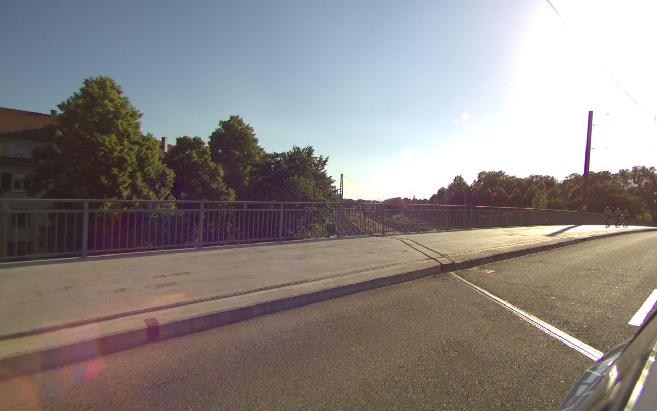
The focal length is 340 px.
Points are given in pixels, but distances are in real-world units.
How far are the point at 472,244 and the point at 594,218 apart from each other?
34046mm

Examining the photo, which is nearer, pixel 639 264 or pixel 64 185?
pixel 639 264

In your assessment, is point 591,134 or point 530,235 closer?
point 530,235

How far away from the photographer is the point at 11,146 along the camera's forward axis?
32328 millimetres

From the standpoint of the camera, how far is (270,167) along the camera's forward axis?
33955 millimetres

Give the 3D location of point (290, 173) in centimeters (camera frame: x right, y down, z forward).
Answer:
(-343, -277, 3496)

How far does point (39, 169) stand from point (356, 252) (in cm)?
2693

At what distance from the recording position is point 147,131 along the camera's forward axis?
99.3ft

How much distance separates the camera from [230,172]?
44.9 m

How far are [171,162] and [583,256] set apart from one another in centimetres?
3645

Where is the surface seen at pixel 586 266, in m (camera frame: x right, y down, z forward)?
(6.48, 1.54, 8.40)

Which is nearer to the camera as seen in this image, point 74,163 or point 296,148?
point 74,163

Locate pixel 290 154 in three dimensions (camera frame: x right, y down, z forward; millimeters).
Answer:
(-3782, -5034, 37754)

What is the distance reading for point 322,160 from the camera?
127 ft

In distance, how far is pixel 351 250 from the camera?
879cm

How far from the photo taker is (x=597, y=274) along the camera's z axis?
744 cm

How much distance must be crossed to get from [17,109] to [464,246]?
46.2 metres

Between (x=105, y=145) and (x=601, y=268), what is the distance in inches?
1133

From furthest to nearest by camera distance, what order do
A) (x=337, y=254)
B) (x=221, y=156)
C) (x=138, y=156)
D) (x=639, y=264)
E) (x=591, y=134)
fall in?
(x=221, y=156) → (x=591, y=134) → (x=138, y=156) → (x=639, y=264) → (x=337, y=254)

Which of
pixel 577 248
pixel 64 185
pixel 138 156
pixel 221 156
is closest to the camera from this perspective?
pixel 577 248

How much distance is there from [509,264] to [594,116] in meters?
36.2

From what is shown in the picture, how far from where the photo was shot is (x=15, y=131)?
33.2 meters

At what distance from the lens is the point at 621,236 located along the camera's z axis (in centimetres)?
1825
